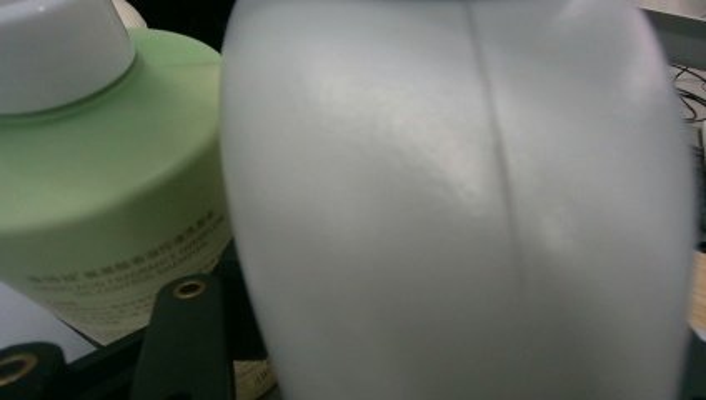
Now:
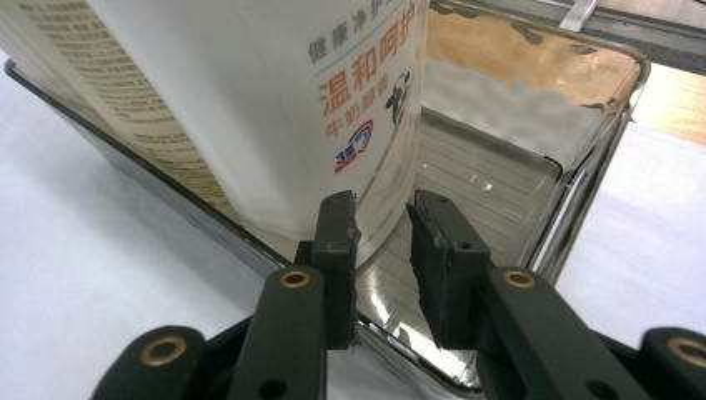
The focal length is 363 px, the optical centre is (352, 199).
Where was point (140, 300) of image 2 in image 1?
out of view
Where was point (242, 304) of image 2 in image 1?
out of view
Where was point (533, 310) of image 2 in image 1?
on the gripper
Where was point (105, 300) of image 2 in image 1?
out of view
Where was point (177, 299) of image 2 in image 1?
out of view
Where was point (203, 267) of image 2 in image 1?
out of view
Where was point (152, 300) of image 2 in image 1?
out of view
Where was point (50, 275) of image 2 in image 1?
out of view
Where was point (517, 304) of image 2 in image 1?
on the gripper
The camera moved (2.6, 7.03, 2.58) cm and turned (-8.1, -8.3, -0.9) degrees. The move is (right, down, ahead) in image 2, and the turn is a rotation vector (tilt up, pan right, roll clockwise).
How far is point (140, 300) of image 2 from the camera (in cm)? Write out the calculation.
Match in image 1: out of view, so can't triangulate
Estimated depth: about 19.1 cm
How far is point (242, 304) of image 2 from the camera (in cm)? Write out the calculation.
Match in image 1: out of view, so can't triangulate
Estimated depth: about 18.4 cm
